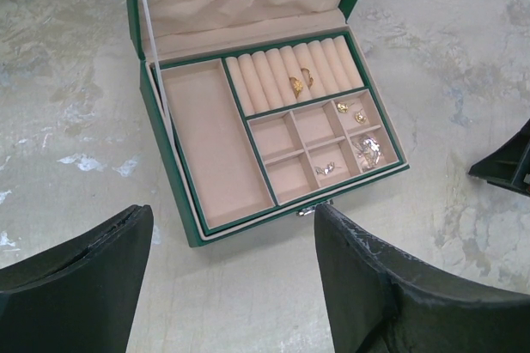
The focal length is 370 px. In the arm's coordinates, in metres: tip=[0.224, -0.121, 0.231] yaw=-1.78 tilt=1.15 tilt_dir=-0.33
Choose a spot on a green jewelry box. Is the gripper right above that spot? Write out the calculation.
Green jewelry box: at (277, 137)
Where the gripper would land: (181, 244)
Gap right in the picture ≈ 0.082 m
Gap up in the picture ≈ 0.099 m
Picture right, in the arm's axes = (cos(yaw), sin(yaw)) = (cos(-1.78), sin(-1.78)) = (-0.208, -0.978)
Picture up, in the arm's axes = (-sin(yaw), cos(yaw)) = (0.978, -0.208)
Move = gap right · picture right + gap up · picture up = 0.082 · (-0.208, -0.978) + 0.099 · (0.978, -0.208) = (0.080, -0.101) m
Target = tip + move = (0.224, -0.121) + (0.080, -0.101) = (0.304, -0.222) m
Length of the move = √(0.080² + (-0.101)²) = 0.129 m
Lined up (within 0.02 m)? 0.129 ≥ 0.02, so no
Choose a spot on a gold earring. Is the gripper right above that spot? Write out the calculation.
Gold earring: at (297, 86)
Where the gripper would land: (181, 244)
Gap right in the picture ≈ 0.098 m
Gap up in the picture ≈ 0.149 m
Picture right, in the arm's axes = (cos(yaw), sin(yaw)) = (cos(-1.78), sin(-1.78)) = (-0.208, -0.978)
Picture up, in the arm's axes = (-sin(yaw), cos(yaw)) = (0.978, -0.208)
Move = gap right · picture right + gap up · picture up = 0.098 · (-0.208, -0.978) + 0.149 · (0.978, -0.208) = (0.125, -0.127) m
Target = tip + move = (0.224, -0.121) + (0.125, -0.127) = (0.349, -0.248) m
Length of the move = √(0.125² + (-0.127)²) = 0.178 m
Lined up (within 0.02 m)? 0.178 ≥ 0.02, so no
